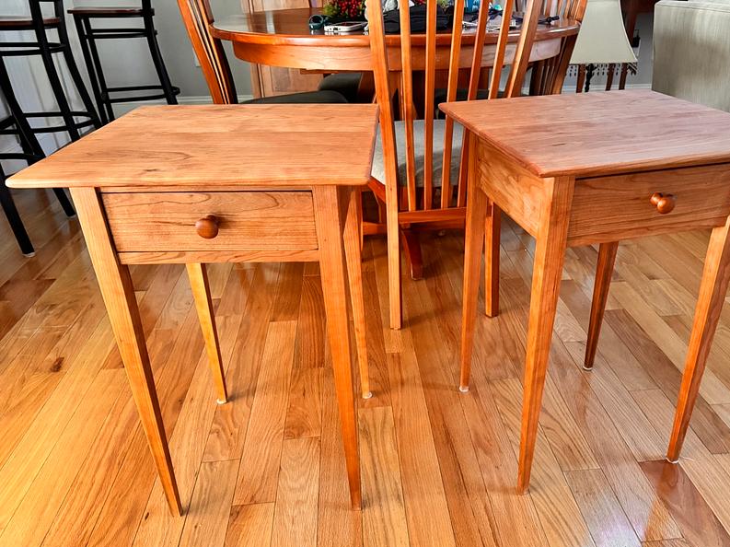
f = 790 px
<question>Depth reading at the chair seat cushion at pixel 303,98? I need it in metres. Digits only.</question>
<answer>2.74</answer>
<question>Tell me if the cherry wood end table at pixel 221,220 is farther away than the point at 430,381. Write 1 for yes and 0 for no.</question>
<answer>0</answer>
<question>Depth estimate for the table top at pixel 617,132, please. I need it in metres. Digits only.</question>
<answer>1.44</answer>
<question>I need the actual distance from the table top at pixel 617,132 to the cherry wood end table at pixel 221,220, not the on-screen one. I need it in metres. Digits only.</question>
<answer>0.72</answer>
<question>Which has the lower depth value, the point at 590,489 or the point at 102,235?</question>
<answer>point at 102,235</answer>
<question>I'd like the distance from the camera to the point at 469,465. I need it in metres. Digits only.</question>
<answer>1.73</answer>
